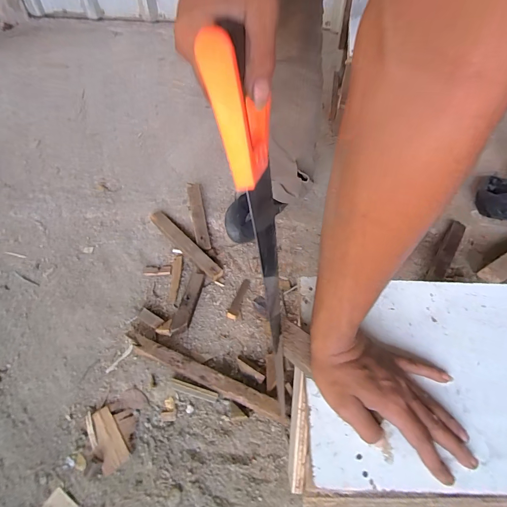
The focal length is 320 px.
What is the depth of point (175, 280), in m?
0.703
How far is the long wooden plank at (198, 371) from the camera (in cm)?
58.5
